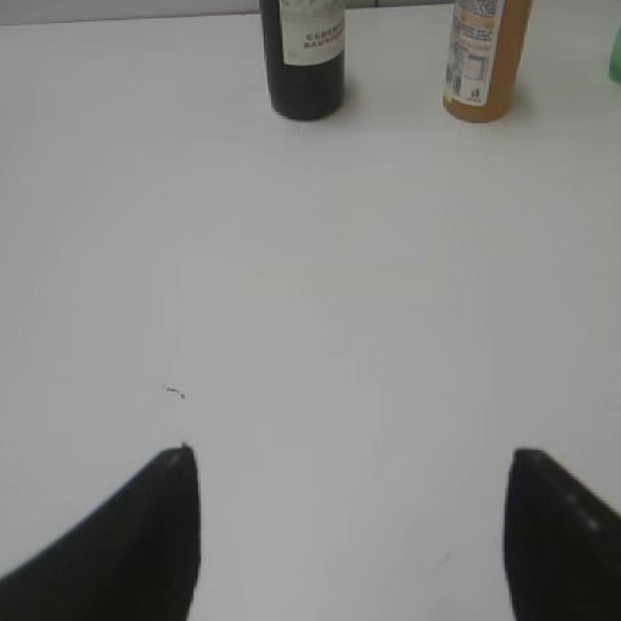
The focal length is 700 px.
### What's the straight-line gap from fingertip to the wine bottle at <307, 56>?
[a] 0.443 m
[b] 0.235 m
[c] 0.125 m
[a] 0.443 m

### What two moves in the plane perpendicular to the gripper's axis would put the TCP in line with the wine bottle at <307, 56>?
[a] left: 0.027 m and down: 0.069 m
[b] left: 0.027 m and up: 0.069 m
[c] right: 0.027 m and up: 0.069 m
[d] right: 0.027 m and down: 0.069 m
[b] left: 0.027 m and up: 0.069 m

